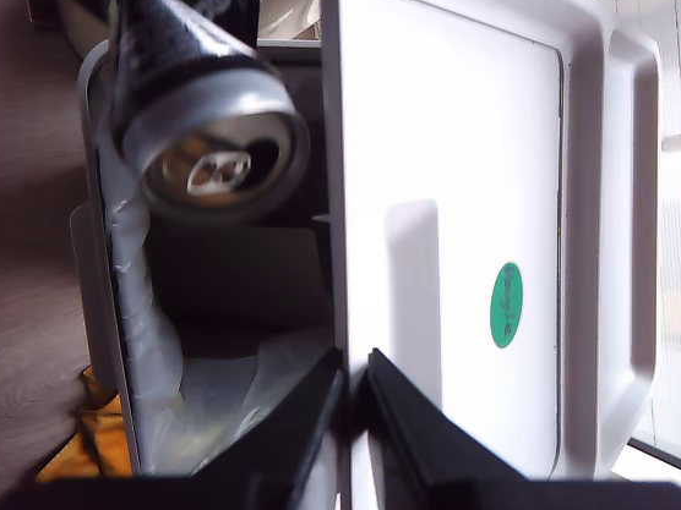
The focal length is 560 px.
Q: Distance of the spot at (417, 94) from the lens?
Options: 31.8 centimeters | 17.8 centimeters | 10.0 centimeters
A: 17.8 centimeters
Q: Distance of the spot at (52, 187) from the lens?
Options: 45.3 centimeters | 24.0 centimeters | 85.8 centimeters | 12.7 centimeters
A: 85.8 centimeters
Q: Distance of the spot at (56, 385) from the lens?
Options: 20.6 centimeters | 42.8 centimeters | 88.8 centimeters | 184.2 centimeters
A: 88.8 centimeters
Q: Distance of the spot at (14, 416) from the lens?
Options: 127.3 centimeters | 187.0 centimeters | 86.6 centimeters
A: 86.6 centimeters
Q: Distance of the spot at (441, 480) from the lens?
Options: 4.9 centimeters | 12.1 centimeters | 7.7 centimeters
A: 7.7 centimeters
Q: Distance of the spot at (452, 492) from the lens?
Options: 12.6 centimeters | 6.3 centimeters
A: 6.3 centimeters
